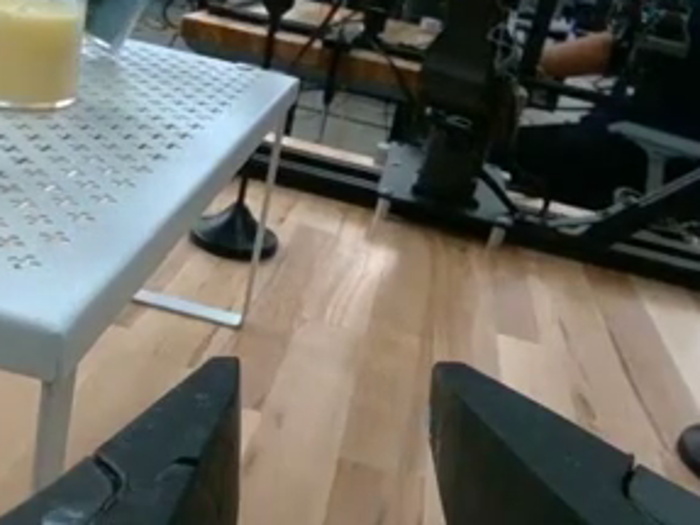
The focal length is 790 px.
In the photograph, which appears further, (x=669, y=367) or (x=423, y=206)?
(x=423, y=206)

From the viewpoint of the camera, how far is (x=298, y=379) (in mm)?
464

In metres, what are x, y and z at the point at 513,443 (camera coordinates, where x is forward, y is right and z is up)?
(0.082, 0.016, -0.018)

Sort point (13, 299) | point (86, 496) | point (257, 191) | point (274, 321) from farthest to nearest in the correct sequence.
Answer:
point (257, 191)
point (274, 321)
point (13, 299)
point (86, 496)

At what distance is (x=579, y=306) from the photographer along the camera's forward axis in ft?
2.257

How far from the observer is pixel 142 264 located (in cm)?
20.4

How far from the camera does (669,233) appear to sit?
888mm

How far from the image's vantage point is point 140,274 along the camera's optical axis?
0.202m

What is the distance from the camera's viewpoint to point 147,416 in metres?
0.084

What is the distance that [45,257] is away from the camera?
0.184 metres

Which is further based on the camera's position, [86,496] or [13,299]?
[13,299]

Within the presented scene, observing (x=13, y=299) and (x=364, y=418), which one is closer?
(x=13, y=299)

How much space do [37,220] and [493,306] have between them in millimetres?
483

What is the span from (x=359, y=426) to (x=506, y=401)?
34.9 cm

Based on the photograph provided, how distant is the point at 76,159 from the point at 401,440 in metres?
0.246

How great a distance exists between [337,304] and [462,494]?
1.567ft

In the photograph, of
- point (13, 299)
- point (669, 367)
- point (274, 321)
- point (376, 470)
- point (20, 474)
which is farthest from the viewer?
point (669, 367)

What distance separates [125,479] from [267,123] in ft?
1.036

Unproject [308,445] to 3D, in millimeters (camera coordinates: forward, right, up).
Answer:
(402, -22, -93)

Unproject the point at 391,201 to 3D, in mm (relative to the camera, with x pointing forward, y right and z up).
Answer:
(793, 39, 60)

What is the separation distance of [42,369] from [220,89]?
0.844ft

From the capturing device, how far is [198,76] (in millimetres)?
405

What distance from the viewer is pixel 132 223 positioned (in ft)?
0.704
